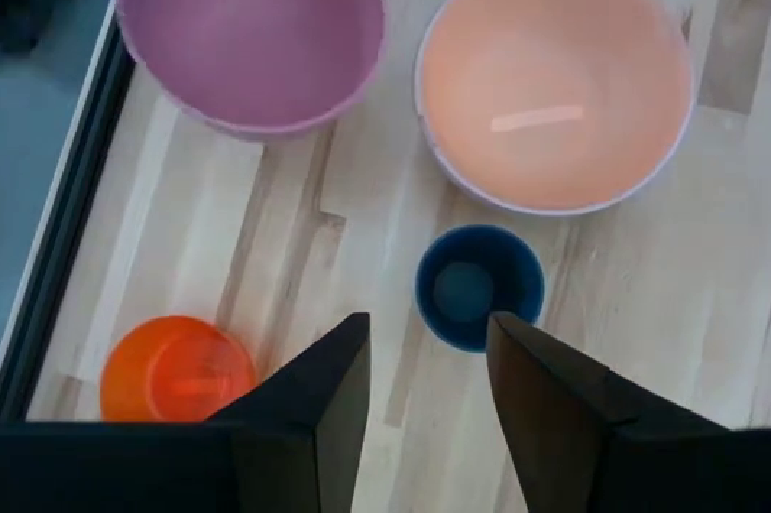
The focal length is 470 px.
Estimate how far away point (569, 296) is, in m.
0.383
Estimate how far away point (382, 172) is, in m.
0.404
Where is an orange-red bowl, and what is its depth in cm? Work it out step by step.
Location: (178, 372)
Edge pixels: (105, 367), (255, 370)
Apparent size = sqrt((255 - 105)^2 + (370 - 367)^2) = 150 px
Real size ≈ 11.7 cm
Depth = focal length * real size / apparent size = 470 * 11.7 / 150 = 36.7 cm
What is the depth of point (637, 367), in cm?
37.4
